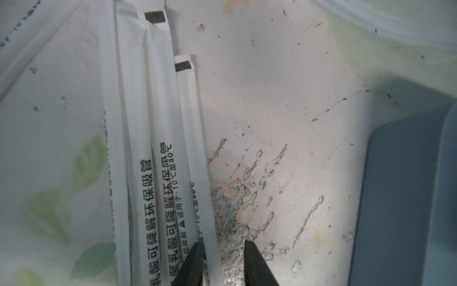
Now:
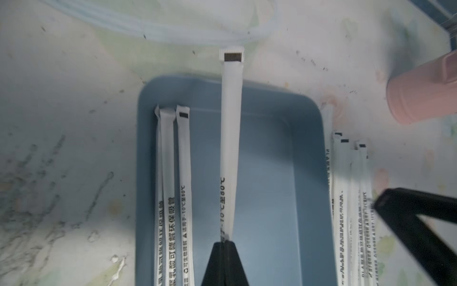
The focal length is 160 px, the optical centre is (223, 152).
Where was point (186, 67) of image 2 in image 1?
[412, 76]
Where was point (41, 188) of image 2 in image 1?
[260, 201]
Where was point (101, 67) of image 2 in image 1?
[329, 66]
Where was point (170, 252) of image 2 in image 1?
out of view
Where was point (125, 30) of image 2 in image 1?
[358, 21]
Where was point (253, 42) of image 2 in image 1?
out of view
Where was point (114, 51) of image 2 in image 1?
[343, 48]
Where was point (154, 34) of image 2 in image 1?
[386, 28]
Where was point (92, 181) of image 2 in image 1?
[304, 204]
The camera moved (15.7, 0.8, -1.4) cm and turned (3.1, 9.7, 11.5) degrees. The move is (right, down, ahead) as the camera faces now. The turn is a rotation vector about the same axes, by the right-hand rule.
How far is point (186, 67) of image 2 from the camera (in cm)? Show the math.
Same point in image 1: (412, 76)
Lens distortion: small, but non-square pixels can throw off triangulation
Depth ≈ 17.4 cm
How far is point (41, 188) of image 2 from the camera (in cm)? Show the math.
Same point in image 1: (260, 201)
Lens distortion: small
Without the rotation = (260, 201) rotated by (-3.1, -9.7, -11.5) degrees = (243, 203)
Shift in x = 243 - 41 = 202 px
Pixels from centre = 243 - 223 = 20 px
Depth = (focal length · move right - pixels from centre · move ahead) / shift = (160 · 15.7 - 20 · (-1.4)) / 202 = (2512 - (-28)) / 202 = 2540 / 202 = 12.6 cm
